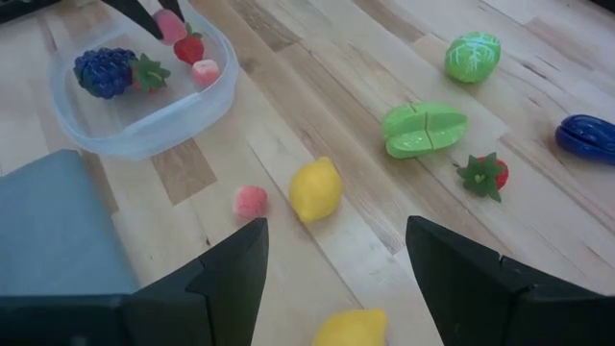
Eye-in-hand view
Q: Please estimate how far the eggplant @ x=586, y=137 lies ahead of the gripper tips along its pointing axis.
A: 16.4 cm
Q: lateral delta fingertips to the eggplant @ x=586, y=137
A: 22.6 cm right
